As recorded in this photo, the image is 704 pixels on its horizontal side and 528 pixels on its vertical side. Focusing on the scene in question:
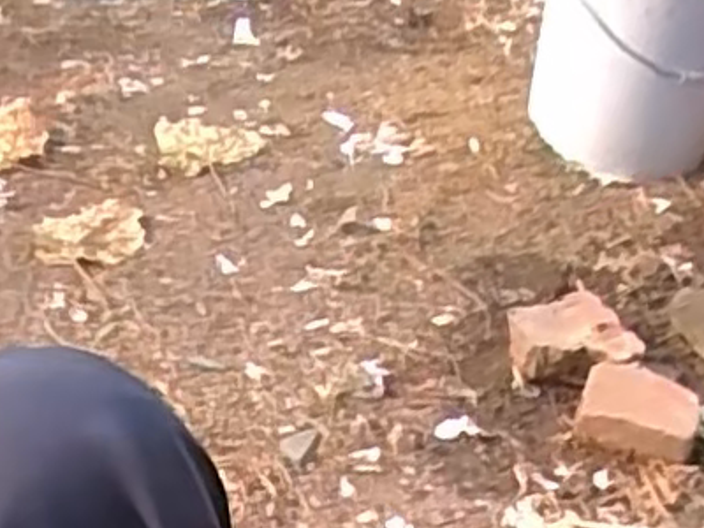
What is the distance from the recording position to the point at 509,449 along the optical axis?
1130 mm

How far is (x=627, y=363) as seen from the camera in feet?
3.886

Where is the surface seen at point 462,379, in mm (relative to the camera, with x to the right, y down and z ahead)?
(121, 127, 1213)

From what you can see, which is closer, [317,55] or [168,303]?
[168,303]

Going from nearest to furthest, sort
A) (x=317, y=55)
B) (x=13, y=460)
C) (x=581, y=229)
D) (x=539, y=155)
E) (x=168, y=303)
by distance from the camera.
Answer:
(x=13, y=460)
(x=168, y=303)
(x=581, y=229)
(x=539, y=155)
(x=317, y=55)

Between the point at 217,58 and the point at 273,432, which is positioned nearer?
the point at 273,432

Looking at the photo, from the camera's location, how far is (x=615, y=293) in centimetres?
137.9

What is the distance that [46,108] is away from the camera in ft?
5.529

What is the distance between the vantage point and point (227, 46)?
7.048 ft

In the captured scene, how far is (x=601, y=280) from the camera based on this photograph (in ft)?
4.611

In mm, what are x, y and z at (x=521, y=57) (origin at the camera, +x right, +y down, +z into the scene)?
(311, -379, 2012)

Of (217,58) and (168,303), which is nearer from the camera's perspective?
(168,303)

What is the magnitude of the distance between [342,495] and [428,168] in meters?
0.656

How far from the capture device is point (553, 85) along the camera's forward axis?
1655 mm

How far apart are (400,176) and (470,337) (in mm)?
367

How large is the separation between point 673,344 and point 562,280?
0.154m

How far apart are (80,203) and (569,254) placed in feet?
2.185

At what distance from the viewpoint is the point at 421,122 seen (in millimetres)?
1719

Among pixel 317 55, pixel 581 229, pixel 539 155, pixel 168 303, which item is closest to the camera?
pixel 168 303

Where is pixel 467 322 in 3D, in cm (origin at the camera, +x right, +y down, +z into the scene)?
(13.6, 7.0, 130.5)

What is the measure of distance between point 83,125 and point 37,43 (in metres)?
0.455

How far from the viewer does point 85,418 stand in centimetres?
34.9

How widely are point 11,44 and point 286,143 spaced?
0.688 m
